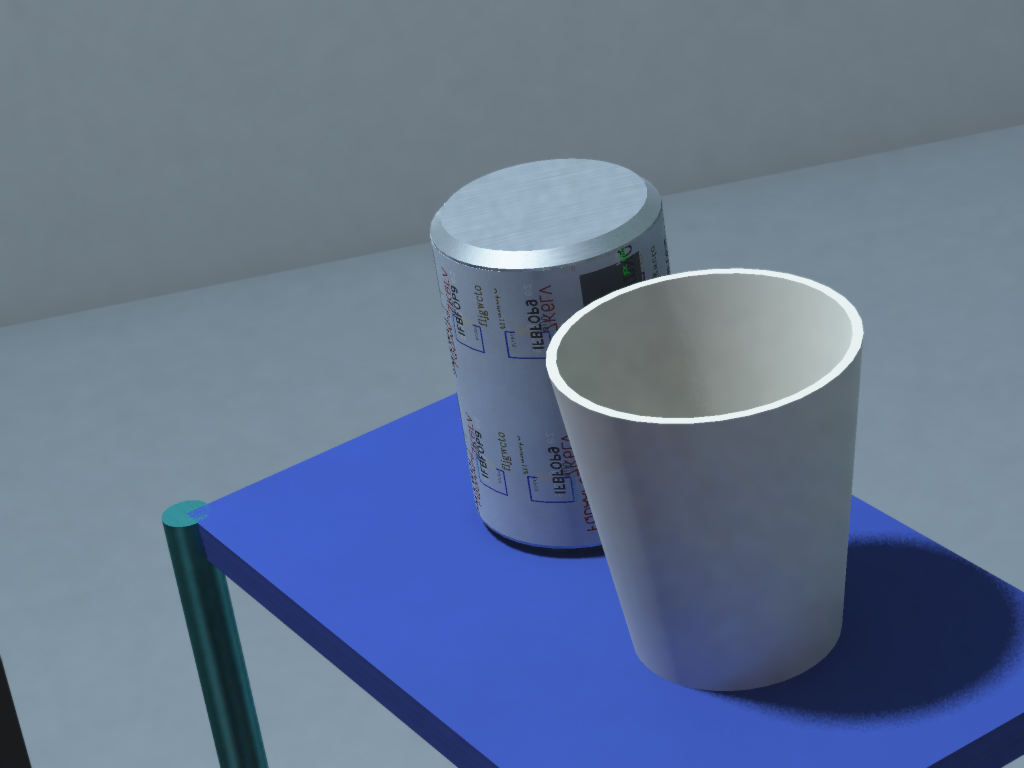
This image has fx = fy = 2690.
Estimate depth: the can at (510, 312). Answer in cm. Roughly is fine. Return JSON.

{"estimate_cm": 83}

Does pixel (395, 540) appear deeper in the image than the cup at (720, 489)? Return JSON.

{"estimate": true}

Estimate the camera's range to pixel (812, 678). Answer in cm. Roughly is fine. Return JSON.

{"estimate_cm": 80}

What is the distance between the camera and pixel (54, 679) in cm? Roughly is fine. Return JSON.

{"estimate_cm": 360}

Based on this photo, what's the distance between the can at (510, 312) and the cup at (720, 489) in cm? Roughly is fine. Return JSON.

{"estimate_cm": 11}

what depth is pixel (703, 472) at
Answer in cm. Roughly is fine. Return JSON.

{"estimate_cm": 75}

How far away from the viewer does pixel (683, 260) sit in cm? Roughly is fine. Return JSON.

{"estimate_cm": 442}

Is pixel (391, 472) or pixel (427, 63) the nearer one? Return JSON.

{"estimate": "pixel (391, 472)"}

